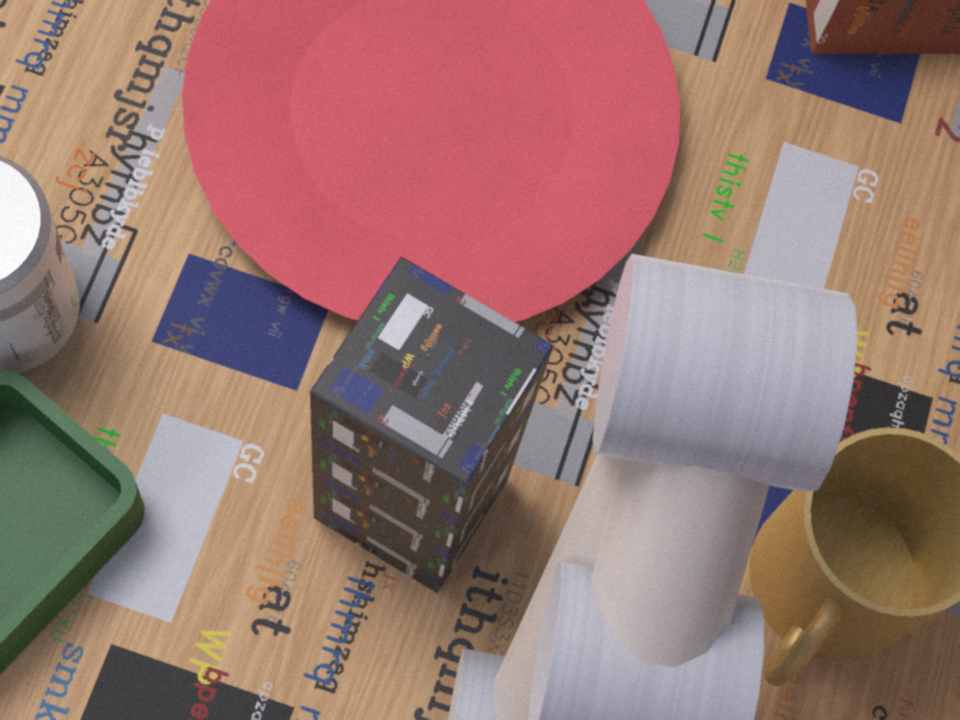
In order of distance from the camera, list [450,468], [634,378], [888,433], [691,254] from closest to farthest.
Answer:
[634,378] → [450,468] → [888,433] → [691,254]

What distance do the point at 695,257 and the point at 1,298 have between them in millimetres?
360

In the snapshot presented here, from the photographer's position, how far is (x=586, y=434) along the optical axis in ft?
2.992

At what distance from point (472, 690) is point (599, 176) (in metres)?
0.301

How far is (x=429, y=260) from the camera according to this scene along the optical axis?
3.048 ft

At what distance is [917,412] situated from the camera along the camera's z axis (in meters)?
0.930

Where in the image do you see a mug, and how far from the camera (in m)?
(867,544), 0.900 m

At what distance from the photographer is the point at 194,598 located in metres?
0.868

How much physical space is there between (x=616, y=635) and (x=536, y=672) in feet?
0.208

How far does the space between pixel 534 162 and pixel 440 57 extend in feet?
0.260

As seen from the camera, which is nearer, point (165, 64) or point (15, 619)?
point (15, 619)

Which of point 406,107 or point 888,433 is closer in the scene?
point 888,433

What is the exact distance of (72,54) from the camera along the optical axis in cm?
96.1

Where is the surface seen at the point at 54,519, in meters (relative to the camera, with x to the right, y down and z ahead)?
(-0.207, 0.078, 0.873)

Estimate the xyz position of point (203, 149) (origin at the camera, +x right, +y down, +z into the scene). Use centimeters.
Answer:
(-14.3, -10.9, 93.0)

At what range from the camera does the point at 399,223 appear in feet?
3.080

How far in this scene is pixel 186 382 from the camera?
0.905 metres

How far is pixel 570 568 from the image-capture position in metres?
0.684
